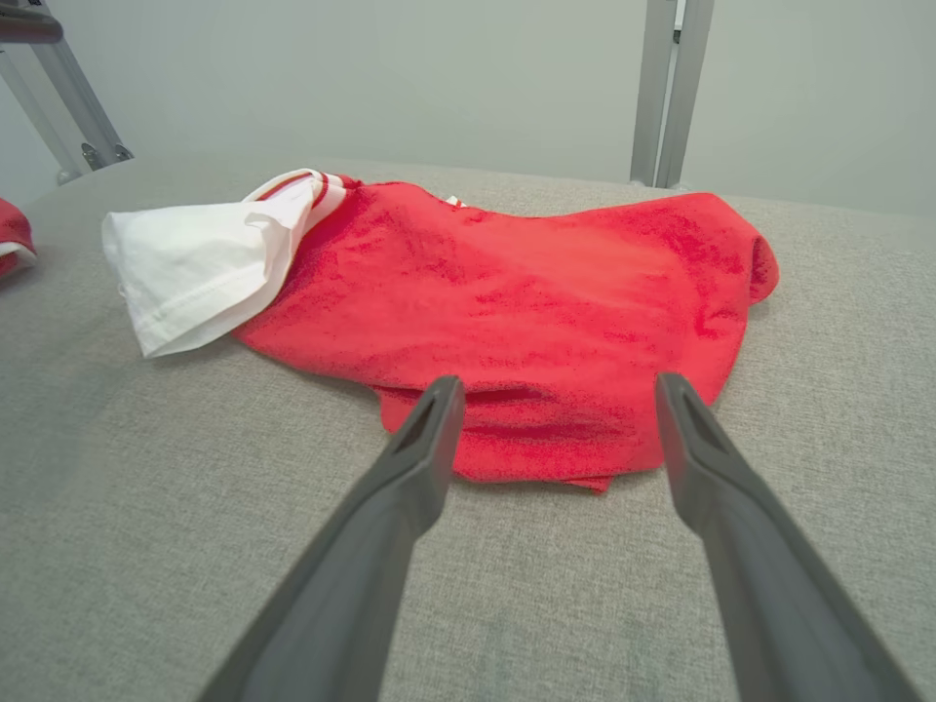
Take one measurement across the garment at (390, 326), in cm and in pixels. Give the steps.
Physical span ≈ 31.8 cm
Opposite edges: (131, 311), (738, 347)
Span in the image = √((738 - 131)² + (347 - 311)²) = 608 px
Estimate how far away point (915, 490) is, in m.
0.207
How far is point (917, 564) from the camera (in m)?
0.186
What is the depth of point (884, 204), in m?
0.669
